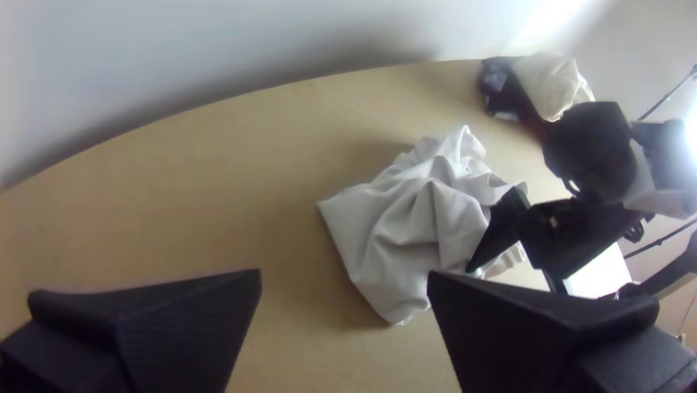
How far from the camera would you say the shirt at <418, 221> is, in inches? 13.3 in.
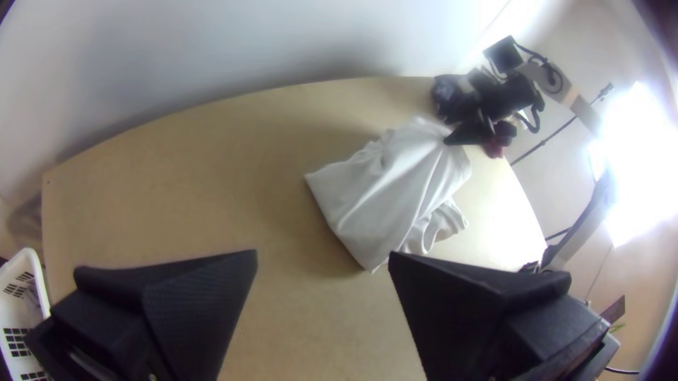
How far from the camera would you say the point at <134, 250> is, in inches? 10.8 in.
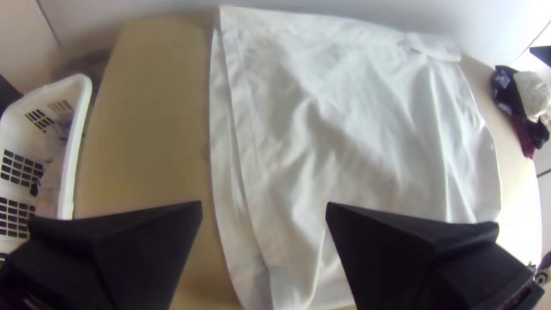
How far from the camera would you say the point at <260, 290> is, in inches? 9.5 in.
